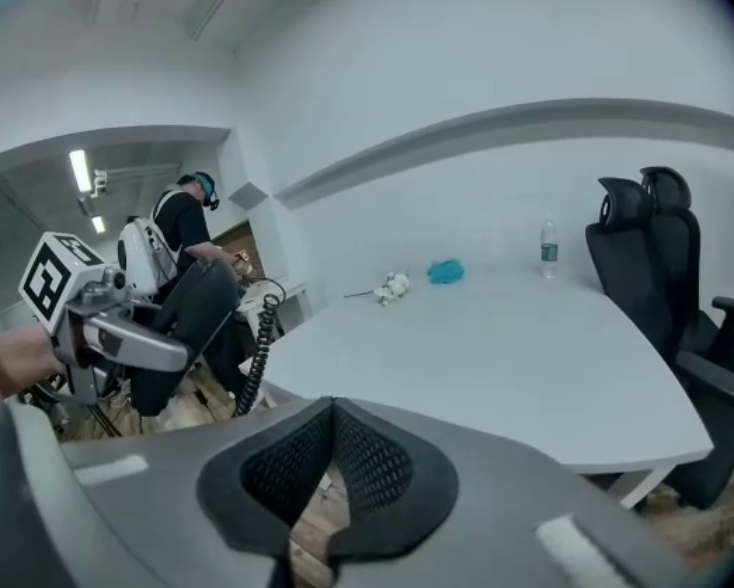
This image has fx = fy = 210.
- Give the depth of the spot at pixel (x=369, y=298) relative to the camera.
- 0.895 meters
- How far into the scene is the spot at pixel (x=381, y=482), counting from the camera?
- 0.061 meters
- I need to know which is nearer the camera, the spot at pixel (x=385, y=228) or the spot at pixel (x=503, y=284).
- the spot at pixel (x=503, y=284)
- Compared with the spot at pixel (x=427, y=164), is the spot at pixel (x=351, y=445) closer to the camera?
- yes
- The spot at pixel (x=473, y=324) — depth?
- 0.527 meters
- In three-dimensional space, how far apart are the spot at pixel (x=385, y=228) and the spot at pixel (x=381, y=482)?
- 1.340 meters
